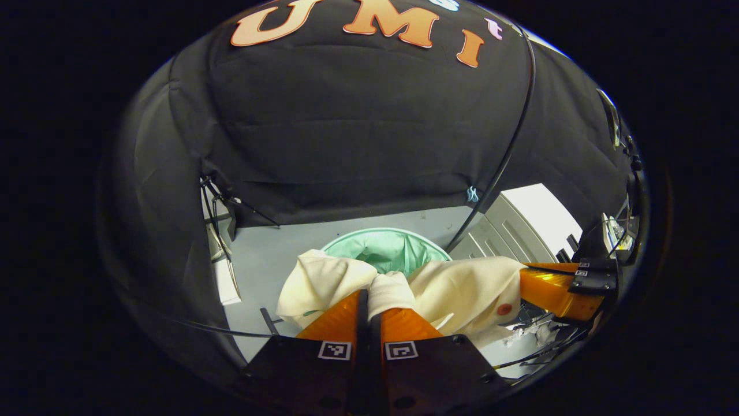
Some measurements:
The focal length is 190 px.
Q1. Which is nearer to us in this shot, pixel column 440, row 91 or pixel column 290, row 257? Format: JSON
A1. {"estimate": "pixel column 440, row 91"}

Q2. what is distance between pixel column 220, row 183 and pixel column 238, row 288
Measure in meters. No need to be exact. Format: JSON
A2. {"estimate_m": 0.56}

Q3. Please determine how far apart pixel column 290, row 257 and pixel column 440, row 91 are. Measure in meters. No need to be exact. Format: JSON
A3. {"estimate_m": 1.07}

Q4. Between pixel column 421, row 196 and pixel column 214, row 259, what's the distance in meters? No need to be exact. Format: JSON
A4. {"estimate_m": 1.22}

